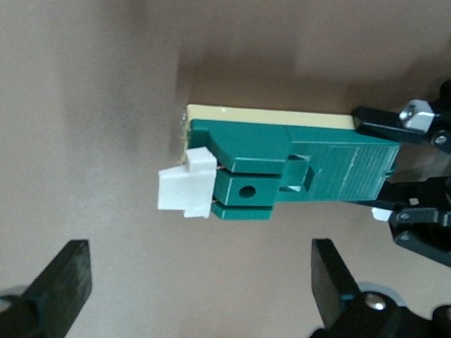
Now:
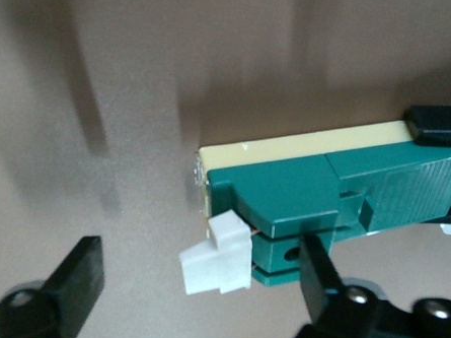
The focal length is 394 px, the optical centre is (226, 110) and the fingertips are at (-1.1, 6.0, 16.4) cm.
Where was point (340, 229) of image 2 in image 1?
[287, 190]
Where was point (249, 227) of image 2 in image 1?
[216, 161]
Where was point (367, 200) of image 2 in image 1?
[311, 167]
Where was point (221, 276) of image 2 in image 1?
[187, 199]
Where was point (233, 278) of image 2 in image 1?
[196, 204]
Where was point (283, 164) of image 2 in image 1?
[250, 125]
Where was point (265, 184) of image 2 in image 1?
[233, 135]
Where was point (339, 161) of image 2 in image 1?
[294, 131]
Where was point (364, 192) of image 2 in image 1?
[310, 159]
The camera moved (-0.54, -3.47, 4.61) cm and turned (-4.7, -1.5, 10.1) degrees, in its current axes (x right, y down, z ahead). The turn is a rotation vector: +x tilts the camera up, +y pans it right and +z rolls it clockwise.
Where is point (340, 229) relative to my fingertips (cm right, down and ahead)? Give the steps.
In image 1: (287, 190)
Lens distortion: small
Without the rotation = (287, 190) rotated by (4.7, 1.5, -10.1) degrees = (307, 145)
Disparity in y = 145 - 229 = -84 px
Pixels from centre = 145 - 110 = 35 px
Depth = (focal length * move down - pixels from centre * move ahead) / disparity = (394 * (-3.47) - 35 * 4.61) / (-84) = (-1367.18 - 161.35) / (-84) = -1528.53 / (-84) = 18.2 cm
Right of the camera = (x - centre x) * depth / focal length = (340 - 226) * 18.2 / 394 = 5.3 cm
Down from the camera = (y - centre y) * depth / focal length = (229 - 110) * 18.2 / 394 = 5.5 cm
Offset = (right, down, depth) - fingertips = (5.3, 5.5, 18.2) - (-1.1, 6.0, 16.4) = (6.4, -0.5, 1.8) cm
Would closing now pinch that exact spot? no
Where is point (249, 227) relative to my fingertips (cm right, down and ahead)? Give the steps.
In image 1: (216, 161)
Lens distortion: small
Without the rotation = (216, 161) rotated by (4.7, 1.5, -10.1) degrees = (233, 129)
Disparity in y = 129 - 227 = -98 px
Pixels from centre = 129 - 110 = 19 px
Depth = (focal length * move down - pixels from centre * move ahead) / disparity = (394 * (-3.47) - 19 * 4.61) / (-98) = (-1367.18 - 87.59) / (-98) = -1454.77 / (-98) = 14.8 cm
Right of the camera = (x - centre x) * depth / focal length = (249 - 226) * 14.8 / 394 = 0.9 cm
Down from the camera = (y - centre y) * depth / focal length = (227 - 110) * 14.8 / 394 = 4.4 cm
Offset = (right, down, depth) - fingertips = (0.9, 4.4, 14.8) - (-1.1, 6.0, 16.4) = (2.0, -1.6, -1.6) cm
Would closing now pinch that exact spot? maybe
